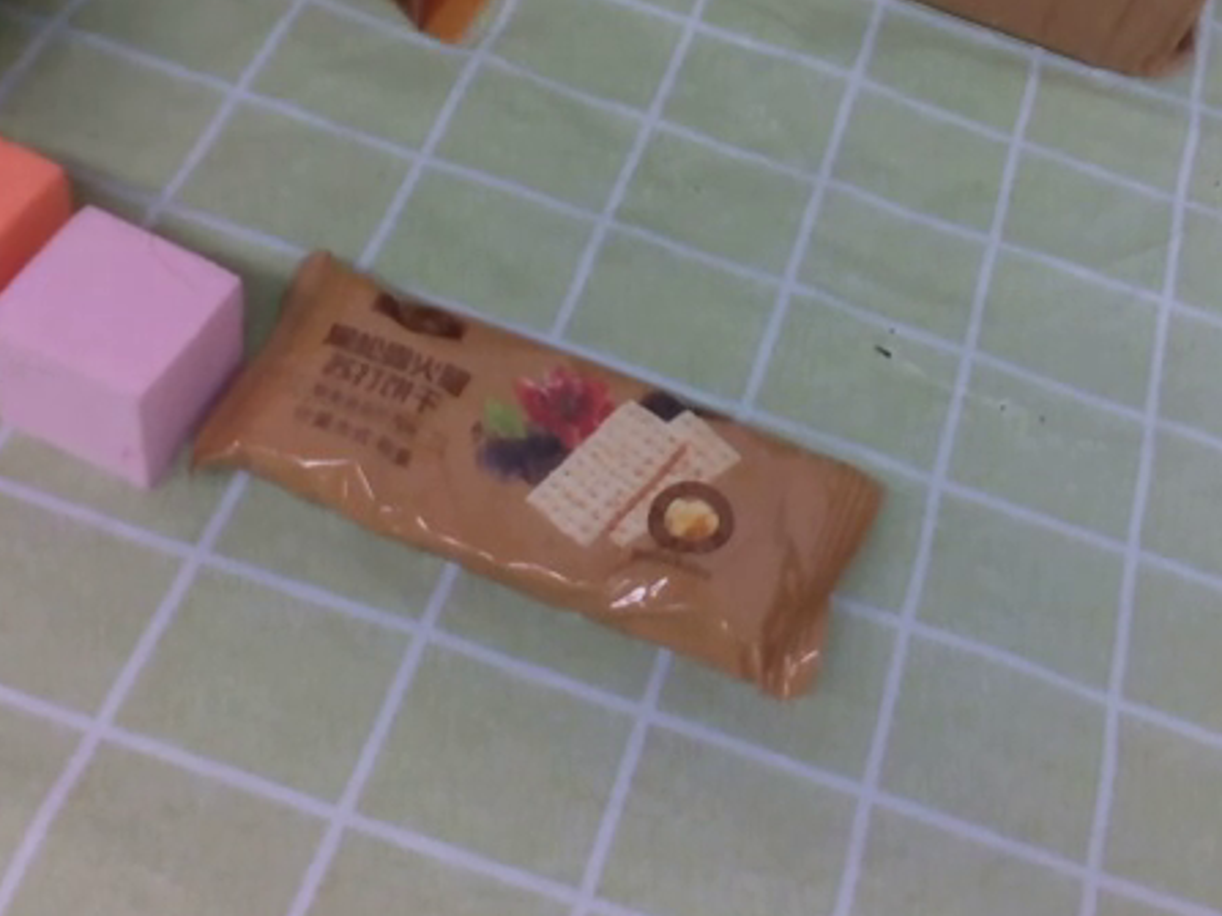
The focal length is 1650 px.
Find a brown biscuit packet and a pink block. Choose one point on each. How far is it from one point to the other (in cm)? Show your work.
Brown biscuit packet: at (520, 460), depth ≈ 34.8 cm
Pink block: at (113, 343), depth ≈ 32.4 cm
Offset across the image ≈ 8.0 cm
Depth offset = 34.8 - 32.4 = 2.4 cm
Total distance = sqrt(offset across the image^2 + depth offset^2) = sqrt(8.0^2 + 2.4^2) = 8.4 cm
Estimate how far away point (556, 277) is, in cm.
39.9
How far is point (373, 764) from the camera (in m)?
0.319
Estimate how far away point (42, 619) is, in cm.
32.3
